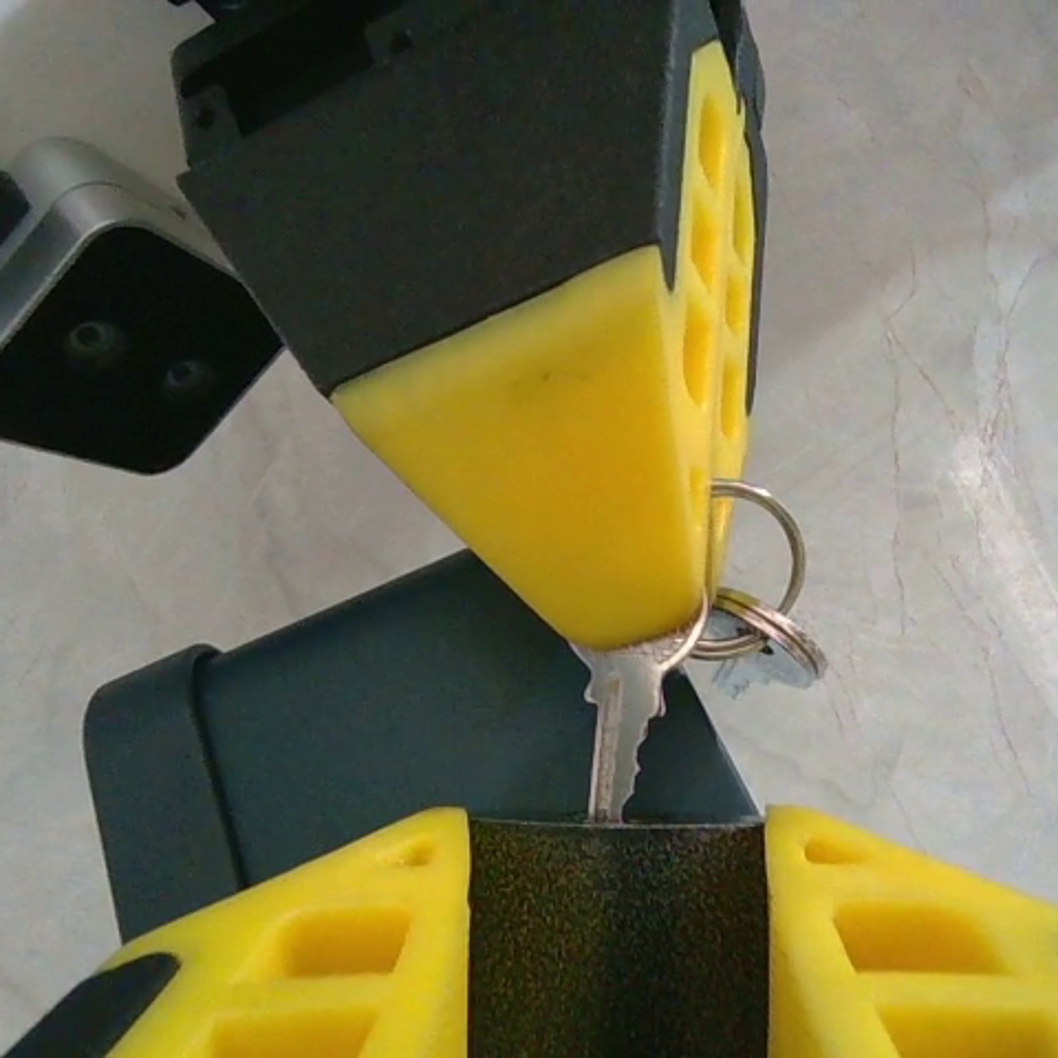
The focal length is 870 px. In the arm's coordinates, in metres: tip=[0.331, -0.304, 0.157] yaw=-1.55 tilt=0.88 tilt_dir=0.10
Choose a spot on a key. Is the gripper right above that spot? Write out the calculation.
Key: pixel (629, 677)
Spot straight below the gripper: (620, 859)
Offset right in the image ~ 0.002 m
Offset up in the image ~ 0.019 m
Image right, in the arm's axes = (cos(yaw), sin(yaw)) = (cos(-1.55), sin(-1.55)) = (0.021, -1.000)
Image up, in the arm's axes = (-sin(yaw), cos(yaw)) = (1.000, 0.021)
Move = offset right * image right + offset up * image up = 0.002 * (0.021, -1.000) + 0.019 * (1.000, 0.021) = (0.019, -0.002) m
Goal = tip + move = (0.331, -0.304) + (0.019, -0.002) = (0.350, -0.306) m
Length of the move = sqrt(0.019**2 + (-0.002)**2) = 0.019 m
Lined up (within 0.02 m)? 0.019 < 0.02, so yes
